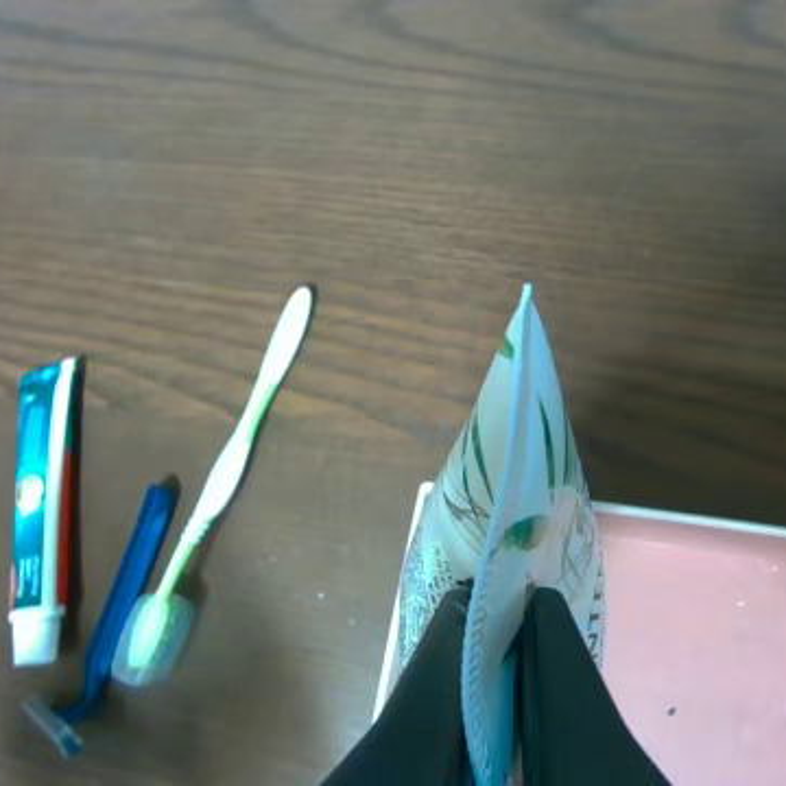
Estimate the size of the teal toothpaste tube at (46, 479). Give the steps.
Physical span: about 14.5 cm
Opposite edges: (38, 665), (51, 364)
Span in the image = sqrt((51 - 38)^2 + (665 - 364)^2) = 301 px
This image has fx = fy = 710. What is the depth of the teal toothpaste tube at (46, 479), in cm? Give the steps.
Depth = focal length * physical span / span in the image = 710 * 14.5 / 301 = 34.2 cm
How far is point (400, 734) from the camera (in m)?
0.062
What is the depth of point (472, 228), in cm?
35.5
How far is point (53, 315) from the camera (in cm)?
37.6
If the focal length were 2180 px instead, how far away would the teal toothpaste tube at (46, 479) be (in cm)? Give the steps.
Depth = focal length * physical span / span in the image = 2180 * 14.5 / 301 = 105.0 cm
